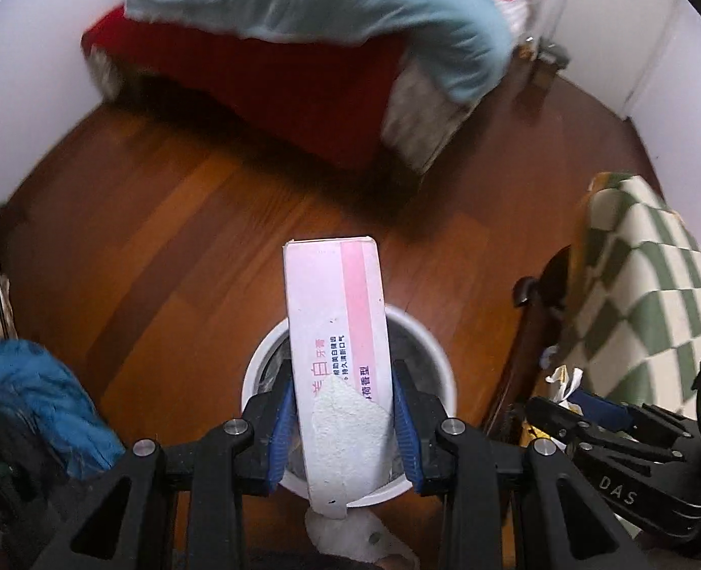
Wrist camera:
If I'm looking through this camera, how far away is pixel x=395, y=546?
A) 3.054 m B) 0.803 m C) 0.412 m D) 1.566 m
C
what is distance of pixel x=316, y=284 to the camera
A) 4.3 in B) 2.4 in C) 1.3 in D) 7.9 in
A
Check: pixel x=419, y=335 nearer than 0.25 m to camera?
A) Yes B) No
B
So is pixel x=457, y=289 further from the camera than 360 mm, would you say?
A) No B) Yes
B
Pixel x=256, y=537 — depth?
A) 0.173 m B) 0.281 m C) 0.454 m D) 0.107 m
C
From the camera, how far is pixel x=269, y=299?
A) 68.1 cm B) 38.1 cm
A
